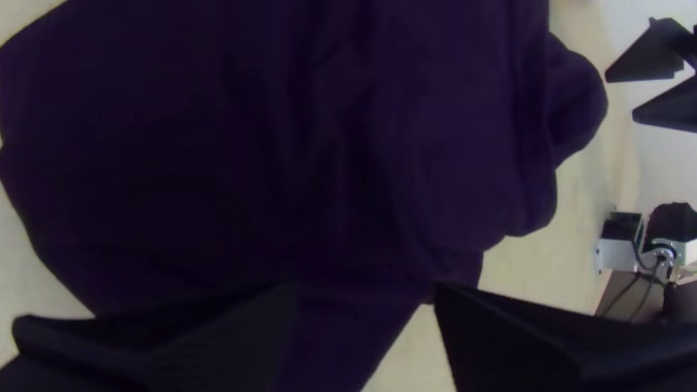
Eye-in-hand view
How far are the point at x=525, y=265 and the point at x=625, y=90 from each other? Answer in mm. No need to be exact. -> 484 mm
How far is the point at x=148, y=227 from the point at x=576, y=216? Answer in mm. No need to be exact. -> 420 mm
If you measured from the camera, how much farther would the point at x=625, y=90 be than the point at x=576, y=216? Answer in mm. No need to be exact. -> 152 mm
